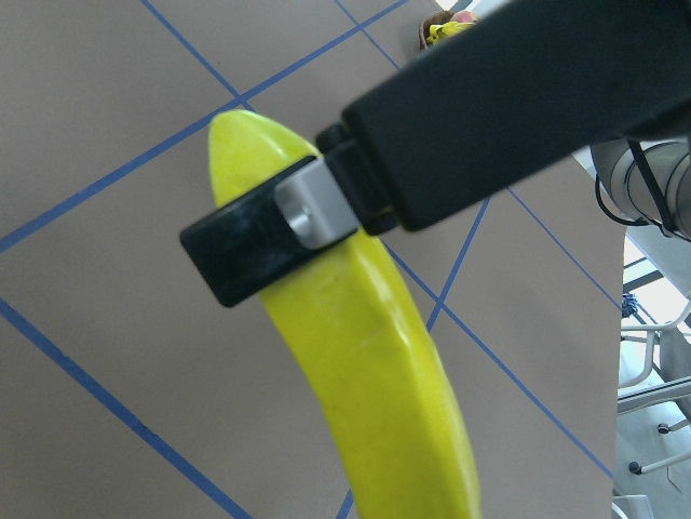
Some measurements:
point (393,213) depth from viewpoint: 0.114 m
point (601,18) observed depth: 0.095 m
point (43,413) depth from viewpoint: 0.389 m
